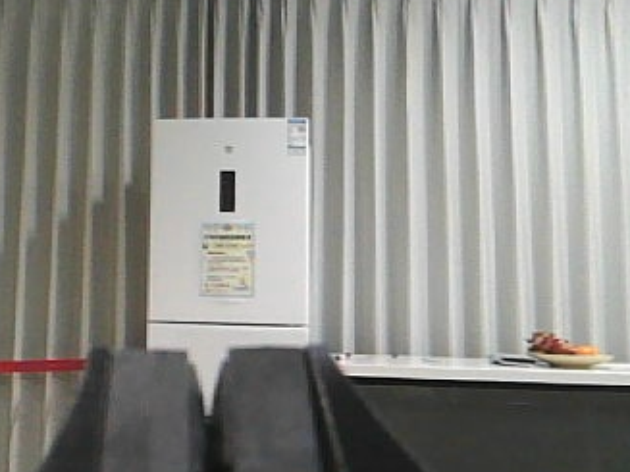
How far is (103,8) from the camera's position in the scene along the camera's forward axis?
4358mm

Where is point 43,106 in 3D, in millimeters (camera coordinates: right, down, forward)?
(-1265, -599, 4295)

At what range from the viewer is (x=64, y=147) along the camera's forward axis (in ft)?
14.009

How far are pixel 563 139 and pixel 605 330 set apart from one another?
2.670 ft

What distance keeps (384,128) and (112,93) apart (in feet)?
4.121

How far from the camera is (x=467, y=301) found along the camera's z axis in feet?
13.728

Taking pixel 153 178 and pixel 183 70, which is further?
pixel 183 70

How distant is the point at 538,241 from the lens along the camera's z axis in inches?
165.13

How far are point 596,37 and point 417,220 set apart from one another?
1120 mm

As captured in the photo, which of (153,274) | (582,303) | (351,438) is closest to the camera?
(351,438)

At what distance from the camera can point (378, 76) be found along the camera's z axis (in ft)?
14.034

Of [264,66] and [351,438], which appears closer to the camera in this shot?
[351,438]

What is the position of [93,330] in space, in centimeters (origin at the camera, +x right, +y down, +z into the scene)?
(-98.5, 42.4, 419.0)

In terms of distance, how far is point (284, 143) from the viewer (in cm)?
349.3

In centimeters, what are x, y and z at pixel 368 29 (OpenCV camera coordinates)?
(24.6, -93.9, 433.2)

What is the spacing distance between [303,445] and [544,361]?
12.433ft

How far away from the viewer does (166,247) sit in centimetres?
347.0

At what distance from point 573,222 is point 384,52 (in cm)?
108.1

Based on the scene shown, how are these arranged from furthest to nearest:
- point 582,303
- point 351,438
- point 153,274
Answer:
point 582,303, point 153,274, point 351,438

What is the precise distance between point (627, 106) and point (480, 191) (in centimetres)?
71.7

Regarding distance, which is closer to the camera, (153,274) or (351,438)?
(351,438)

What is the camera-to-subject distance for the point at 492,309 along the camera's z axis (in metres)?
4.159

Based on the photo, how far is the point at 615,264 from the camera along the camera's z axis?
13.775 feet
